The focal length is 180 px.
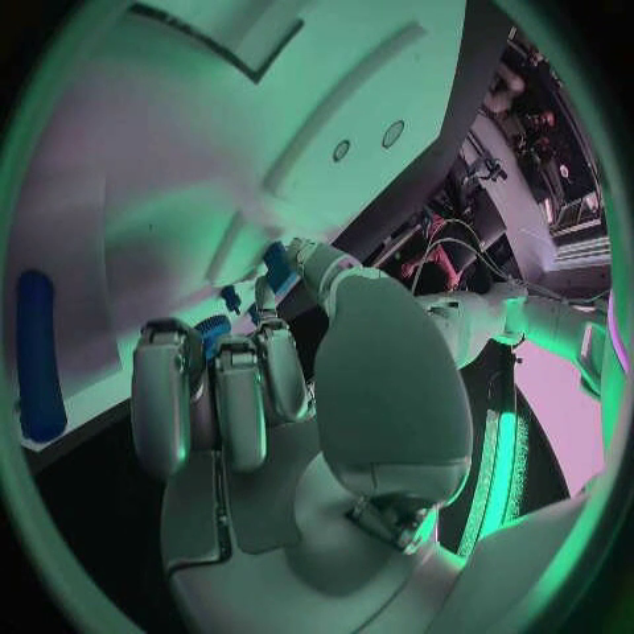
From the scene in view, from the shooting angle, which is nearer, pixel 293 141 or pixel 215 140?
pixel 215 140

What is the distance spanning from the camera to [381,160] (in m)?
0.12

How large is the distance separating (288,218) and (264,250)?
2.7cm

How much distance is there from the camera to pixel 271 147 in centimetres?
6.7

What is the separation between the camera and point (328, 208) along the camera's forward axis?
0.14 m

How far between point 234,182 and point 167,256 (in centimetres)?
4.6

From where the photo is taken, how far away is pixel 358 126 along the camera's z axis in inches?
2.95

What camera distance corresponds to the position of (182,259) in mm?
82

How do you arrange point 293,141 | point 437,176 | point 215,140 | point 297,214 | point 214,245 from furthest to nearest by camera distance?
1. point 437,176
2. point 297,214
3. point 214,245
4. point 293,141
5. point 215,140

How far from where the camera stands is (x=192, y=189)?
0.06m

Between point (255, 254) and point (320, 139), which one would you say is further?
point (255, 254)

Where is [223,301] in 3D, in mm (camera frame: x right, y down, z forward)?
(-85, -12, 159)

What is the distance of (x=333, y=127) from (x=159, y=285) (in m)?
0.12

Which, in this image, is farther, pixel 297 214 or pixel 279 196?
pixel 297 214

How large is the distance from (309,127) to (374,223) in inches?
10.16

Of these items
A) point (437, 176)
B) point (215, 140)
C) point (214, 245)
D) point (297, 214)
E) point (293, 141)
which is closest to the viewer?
point (215, 140)

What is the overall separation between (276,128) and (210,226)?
5.1 centimetres

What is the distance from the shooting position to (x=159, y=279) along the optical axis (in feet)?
0.25

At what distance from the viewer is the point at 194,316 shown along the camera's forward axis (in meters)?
0.14

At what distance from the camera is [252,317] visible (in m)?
0.22

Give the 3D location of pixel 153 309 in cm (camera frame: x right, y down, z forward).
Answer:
(-10.4, -0.4, 9.0)

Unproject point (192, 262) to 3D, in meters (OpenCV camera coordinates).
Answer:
(-0.071, -0.026, 0.089)

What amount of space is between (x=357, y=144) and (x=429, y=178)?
31.1 cm
